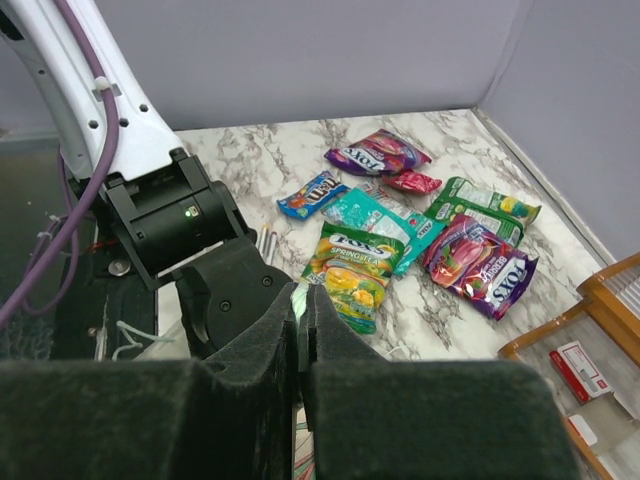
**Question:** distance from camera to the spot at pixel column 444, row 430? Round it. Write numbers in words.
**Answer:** Three centimetres.

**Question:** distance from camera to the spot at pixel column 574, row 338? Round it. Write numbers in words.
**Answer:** Fifty-five centimetres.

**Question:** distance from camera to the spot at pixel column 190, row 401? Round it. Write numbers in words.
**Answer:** Three centimetres.

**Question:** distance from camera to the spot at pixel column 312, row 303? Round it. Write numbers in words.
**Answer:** Twelve centimetres.

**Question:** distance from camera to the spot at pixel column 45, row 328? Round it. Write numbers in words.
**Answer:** Fifty centimetres.

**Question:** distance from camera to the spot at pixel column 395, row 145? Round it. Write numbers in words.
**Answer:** Seventy-five centimetres.

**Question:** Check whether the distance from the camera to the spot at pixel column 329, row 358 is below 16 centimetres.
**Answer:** Yes.

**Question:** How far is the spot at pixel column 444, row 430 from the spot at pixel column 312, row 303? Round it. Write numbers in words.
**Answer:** Nine centimetres.

